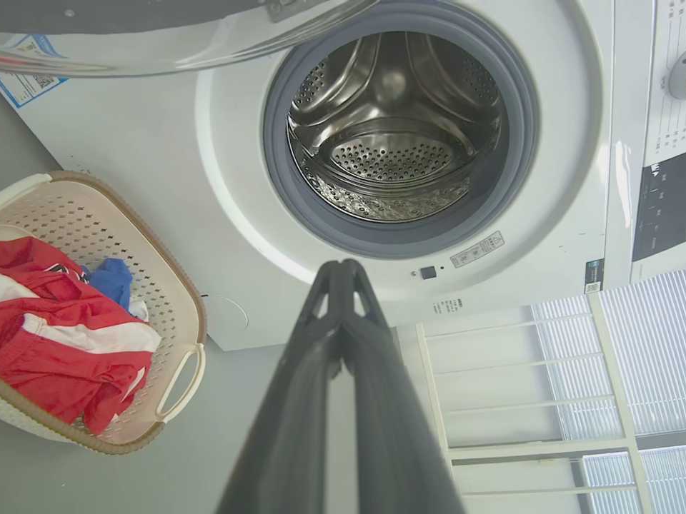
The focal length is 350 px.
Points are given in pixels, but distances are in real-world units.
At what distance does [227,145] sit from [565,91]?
414 millimetres

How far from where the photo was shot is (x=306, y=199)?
51.7 centimetres

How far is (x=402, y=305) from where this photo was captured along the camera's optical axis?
1.931 feet

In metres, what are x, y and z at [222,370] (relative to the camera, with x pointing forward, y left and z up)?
(0.774, 0.261, -0.246)

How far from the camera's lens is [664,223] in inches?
17.70

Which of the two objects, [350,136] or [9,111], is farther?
[350,136]

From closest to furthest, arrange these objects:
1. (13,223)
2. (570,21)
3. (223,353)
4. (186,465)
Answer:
1. (570,21)
2. (13,223)
3. (186,465)
4. (223,353)

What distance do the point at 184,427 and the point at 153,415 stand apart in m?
0.240

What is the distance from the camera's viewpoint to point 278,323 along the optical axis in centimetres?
66.2

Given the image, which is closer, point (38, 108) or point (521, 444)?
point (38, 108)

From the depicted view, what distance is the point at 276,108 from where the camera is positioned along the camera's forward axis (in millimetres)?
426

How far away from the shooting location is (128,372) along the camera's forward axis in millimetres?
421

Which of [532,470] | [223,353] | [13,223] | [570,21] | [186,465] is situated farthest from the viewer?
[532,470]

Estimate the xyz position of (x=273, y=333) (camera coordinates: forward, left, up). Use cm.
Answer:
(68.6, 13.5, -14.7)

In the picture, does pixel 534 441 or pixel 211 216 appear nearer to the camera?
pixel 211 216

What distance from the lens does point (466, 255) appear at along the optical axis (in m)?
0.530

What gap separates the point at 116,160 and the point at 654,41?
2.156 ft

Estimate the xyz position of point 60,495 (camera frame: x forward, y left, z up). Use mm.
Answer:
(448, 364, -308)

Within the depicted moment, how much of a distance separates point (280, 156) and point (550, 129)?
0.337 meters

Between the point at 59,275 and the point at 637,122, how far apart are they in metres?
0.680

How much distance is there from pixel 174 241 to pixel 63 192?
173 mm

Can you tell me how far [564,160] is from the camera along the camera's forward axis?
417 mm

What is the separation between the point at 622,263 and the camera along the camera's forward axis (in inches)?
19.17
